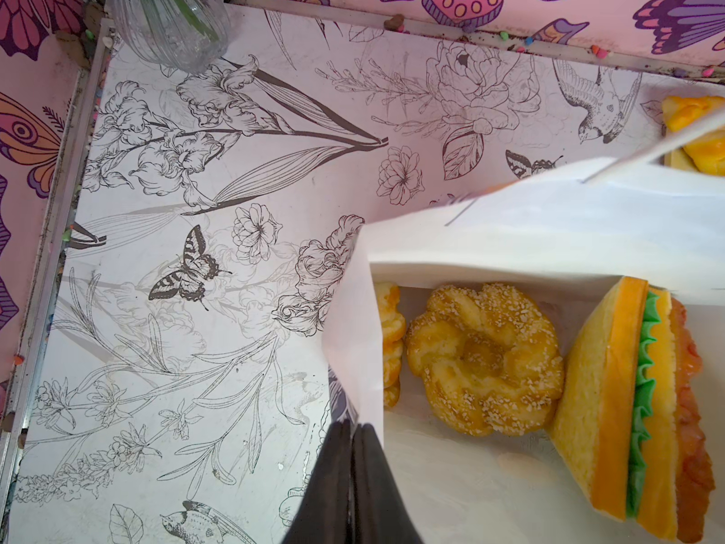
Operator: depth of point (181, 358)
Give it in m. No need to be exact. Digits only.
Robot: 0.33
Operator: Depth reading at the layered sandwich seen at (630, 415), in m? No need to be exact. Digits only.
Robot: 0.18
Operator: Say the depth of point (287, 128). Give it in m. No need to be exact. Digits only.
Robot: 0.35
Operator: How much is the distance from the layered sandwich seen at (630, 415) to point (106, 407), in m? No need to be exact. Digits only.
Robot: 0.45
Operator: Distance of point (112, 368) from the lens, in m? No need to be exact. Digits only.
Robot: 0.32
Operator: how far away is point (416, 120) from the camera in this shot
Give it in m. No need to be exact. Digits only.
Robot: 0.36
